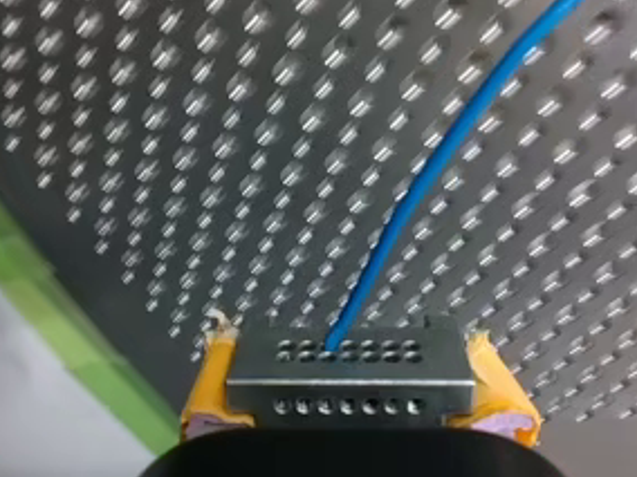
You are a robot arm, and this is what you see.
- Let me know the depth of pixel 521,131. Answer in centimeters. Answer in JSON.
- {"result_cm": 23.4}
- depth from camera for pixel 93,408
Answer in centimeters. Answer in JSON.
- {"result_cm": 42.6}
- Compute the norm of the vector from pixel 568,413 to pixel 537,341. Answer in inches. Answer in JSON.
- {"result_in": 2.1}
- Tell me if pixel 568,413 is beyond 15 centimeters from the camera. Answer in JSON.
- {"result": true}
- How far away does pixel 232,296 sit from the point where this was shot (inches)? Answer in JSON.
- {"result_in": 12.8}
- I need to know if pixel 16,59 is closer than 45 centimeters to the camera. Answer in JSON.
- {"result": true}
